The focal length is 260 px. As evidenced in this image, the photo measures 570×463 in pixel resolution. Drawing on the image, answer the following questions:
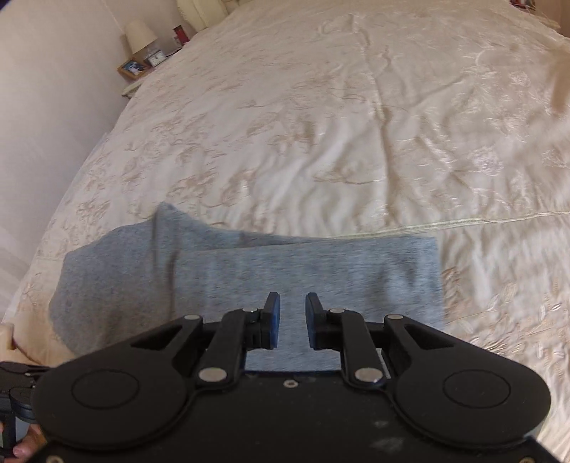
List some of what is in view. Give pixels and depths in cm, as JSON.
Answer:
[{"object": "bed", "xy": [356, 118], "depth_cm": 34.6}]

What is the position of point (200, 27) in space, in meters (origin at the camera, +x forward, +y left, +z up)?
(1.400, 0.662, 1.480)

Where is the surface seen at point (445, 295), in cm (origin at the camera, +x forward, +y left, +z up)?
(19.3, -12.6, -5.0)

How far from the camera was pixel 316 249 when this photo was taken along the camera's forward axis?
25.4 centimetres

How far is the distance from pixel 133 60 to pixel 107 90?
358mm

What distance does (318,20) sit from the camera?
0.713 m

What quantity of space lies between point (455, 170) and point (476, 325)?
17.0 cm

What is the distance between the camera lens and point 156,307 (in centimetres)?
27.0

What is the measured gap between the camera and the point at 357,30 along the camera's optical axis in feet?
1.834

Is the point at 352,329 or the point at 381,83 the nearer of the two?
the point at 352,329

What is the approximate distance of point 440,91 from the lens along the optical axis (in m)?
0.326

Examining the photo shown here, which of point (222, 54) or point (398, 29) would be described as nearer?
point (398, 29)

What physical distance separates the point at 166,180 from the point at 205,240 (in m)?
0.198

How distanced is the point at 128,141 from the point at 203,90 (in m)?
0.239

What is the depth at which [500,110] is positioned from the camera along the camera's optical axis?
0.275 metres

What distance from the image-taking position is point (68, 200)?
555 millimetres

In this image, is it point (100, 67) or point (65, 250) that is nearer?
point (65, 250)

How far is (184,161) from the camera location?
0.422m
